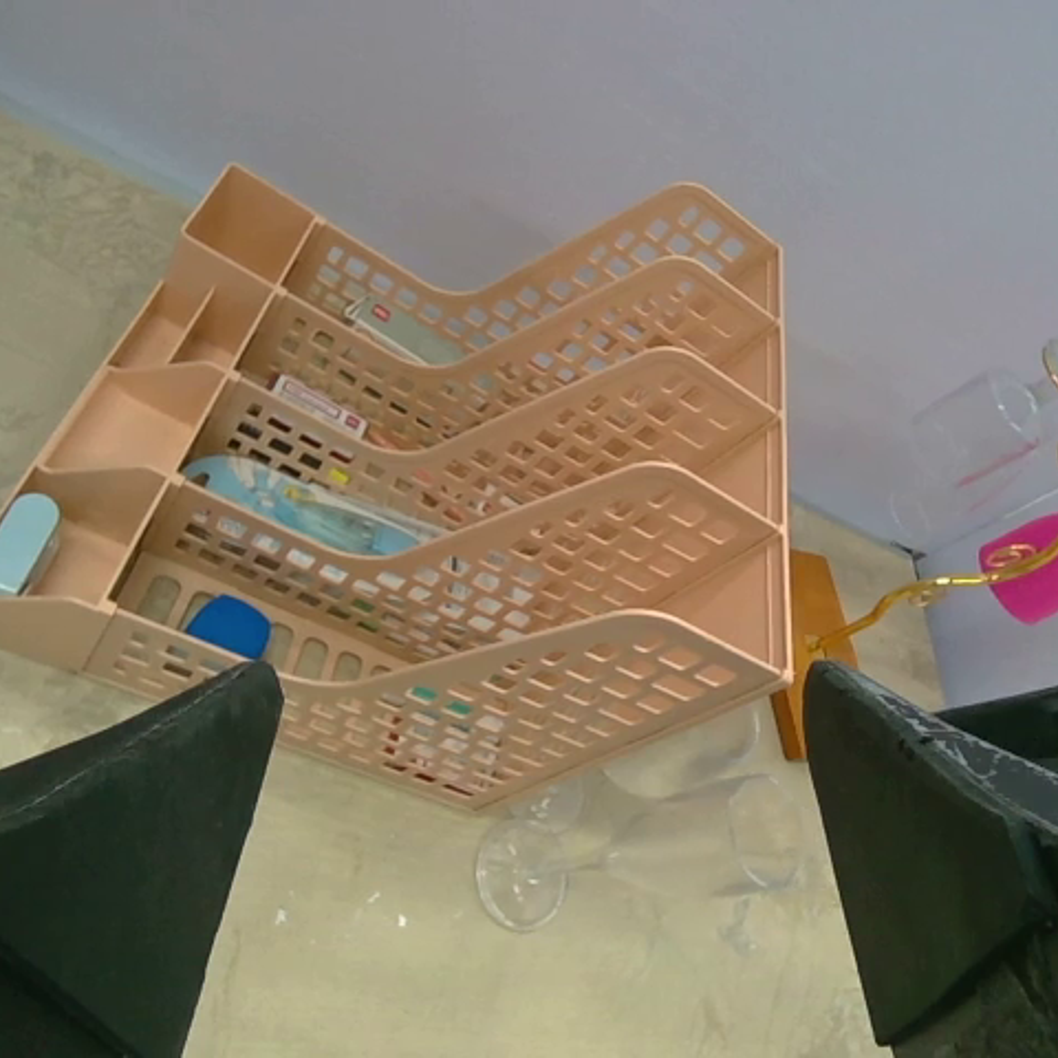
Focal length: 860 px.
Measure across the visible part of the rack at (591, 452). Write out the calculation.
True size ≈ 39.7 cm
Edges: (26, 473), (784, 506)
Apparent size = sqrt((784 - 26)^2 + (506 - 473)^2) = 759 px
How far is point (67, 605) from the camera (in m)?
0.394
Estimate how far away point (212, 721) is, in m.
0.120
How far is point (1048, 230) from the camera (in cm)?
69.0
